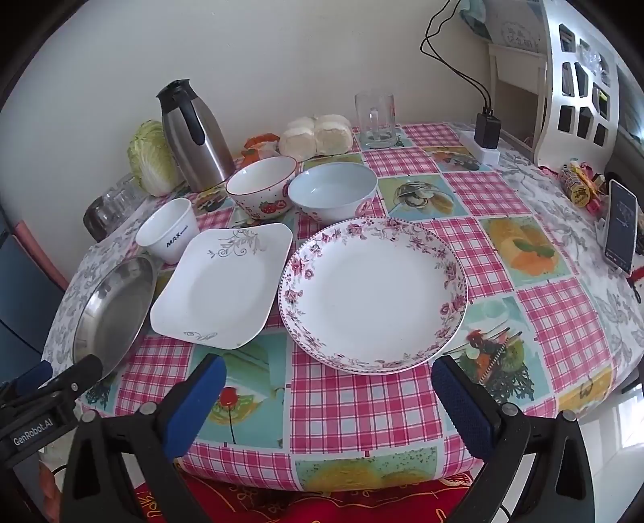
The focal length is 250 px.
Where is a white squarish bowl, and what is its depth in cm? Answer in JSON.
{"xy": [336, 191], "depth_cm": 32.7}
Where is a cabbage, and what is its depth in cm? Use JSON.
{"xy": [153, 164], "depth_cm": 44.3}
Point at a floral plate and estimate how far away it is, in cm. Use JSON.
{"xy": [372, 297], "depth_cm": 24.3}
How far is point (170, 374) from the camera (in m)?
0.227
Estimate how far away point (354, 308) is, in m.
0.239
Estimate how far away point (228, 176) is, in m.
0.506
